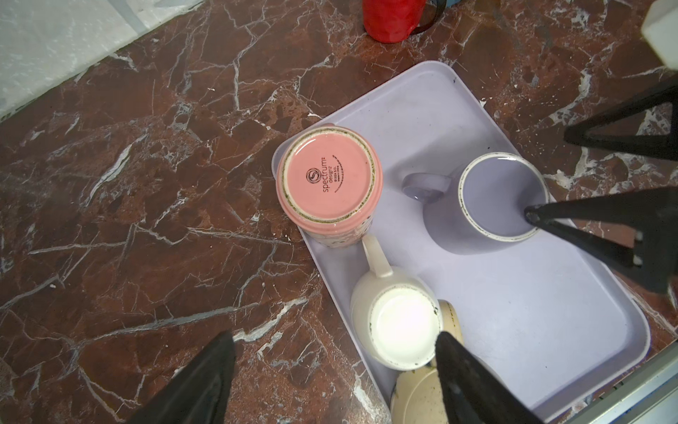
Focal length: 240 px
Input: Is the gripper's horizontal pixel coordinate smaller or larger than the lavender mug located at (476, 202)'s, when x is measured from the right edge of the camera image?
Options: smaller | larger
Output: larger
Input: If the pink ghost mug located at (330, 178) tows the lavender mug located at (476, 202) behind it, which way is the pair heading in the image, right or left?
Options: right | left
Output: left
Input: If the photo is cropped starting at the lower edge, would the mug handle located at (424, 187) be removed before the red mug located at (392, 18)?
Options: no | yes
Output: yes
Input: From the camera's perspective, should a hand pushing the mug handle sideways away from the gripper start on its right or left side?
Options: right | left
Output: left
